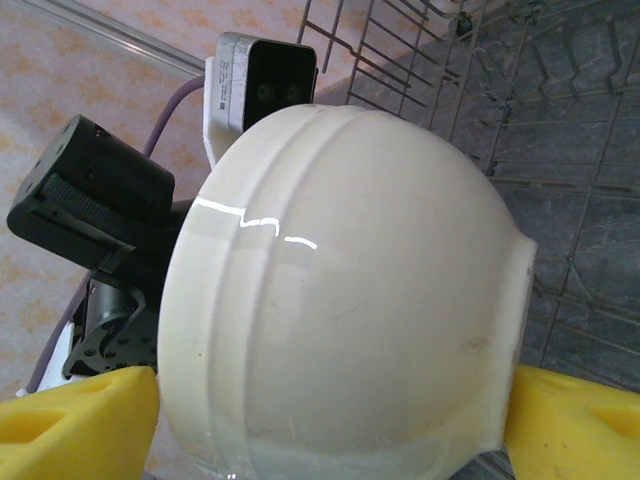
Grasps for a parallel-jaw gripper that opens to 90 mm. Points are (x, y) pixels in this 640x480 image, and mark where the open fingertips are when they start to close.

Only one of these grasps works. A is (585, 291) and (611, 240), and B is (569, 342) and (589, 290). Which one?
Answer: B

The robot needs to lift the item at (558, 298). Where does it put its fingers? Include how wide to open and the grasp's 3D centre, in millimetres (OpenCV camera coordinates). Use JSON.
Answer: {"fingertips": [[570, 342], [589, 290]], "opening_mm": 50, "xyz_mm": [233, 73, 353]}

